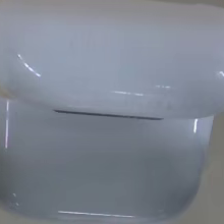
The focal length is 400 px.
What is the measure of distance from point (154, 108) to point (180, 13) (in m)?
0.017

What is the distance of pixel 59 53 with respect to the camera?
0.224 ft

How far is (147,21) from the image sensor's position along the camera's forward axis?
73 mm

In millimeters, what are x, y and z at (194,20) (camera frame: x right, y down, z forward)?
(14, -16, 74)

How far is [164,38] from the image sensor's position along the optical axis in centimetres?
7.3

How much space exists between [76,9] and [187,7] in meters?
0.021

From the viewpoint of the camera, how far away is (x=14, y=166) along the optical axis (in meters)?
0.089

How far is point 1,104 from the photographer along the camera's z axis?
82 mm

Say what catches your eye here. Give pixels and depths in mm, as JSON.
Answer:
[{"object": "white case", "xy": [112, 103], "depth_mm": 70}]

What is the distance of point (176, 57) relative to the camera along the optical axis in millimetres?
73

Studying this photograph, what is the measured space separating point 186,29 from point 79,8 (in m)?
0.019

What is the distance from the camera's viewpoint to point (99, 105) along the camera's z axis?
0.070 meters

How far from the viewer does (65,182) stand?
89mm

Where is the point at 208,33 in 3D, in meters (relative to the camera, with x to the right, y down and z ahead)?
(0.016, -0.014, 0.074)
